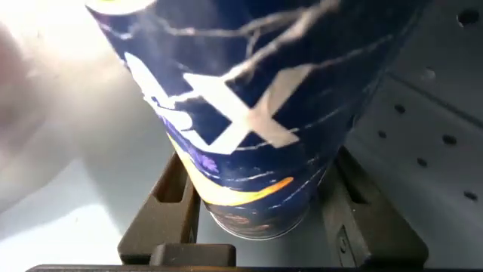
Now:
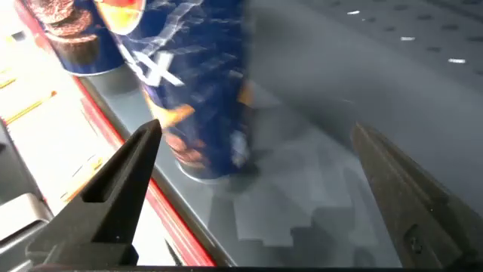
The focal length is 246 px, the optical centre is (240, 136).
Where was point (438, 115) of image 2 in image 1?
out of view
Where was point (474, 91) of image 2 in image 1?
out of view
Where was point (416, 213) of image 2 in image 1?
on the gripper
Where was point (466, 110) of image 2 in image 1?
out of view
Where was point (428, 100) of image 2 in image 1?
out of view
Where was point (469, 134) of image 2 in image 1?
out of view
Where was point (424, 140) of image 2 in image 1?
out of view
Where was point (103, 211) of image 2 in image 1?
on the gripper
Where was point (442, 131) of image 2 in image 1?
out of view
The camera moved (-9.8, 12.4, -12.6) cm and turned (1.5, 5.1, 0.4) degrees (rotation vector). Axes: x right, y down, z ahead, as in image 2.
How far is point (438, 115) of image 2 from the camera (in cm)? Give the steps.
Same point in image 1: out of view, so can't triangulate
Estimated depth ≈ 23.9 cm
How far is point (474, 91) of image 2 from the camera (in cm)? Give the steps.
Same point in image 1: out of view, so can't triangulate
Estimated depth ≈ 24.3 cm
